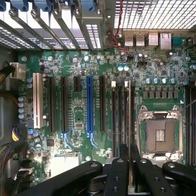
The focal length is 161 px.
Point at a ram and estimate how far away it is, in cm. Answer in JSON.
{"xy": [129, 118], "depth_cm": 26.7}
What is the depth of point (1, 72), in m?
0.195
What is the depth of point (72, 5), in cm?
15.4
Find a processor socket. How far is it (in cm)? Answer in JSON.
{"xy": [159, 132], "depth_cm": 27.1}
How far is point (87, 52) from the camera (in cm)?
26.5
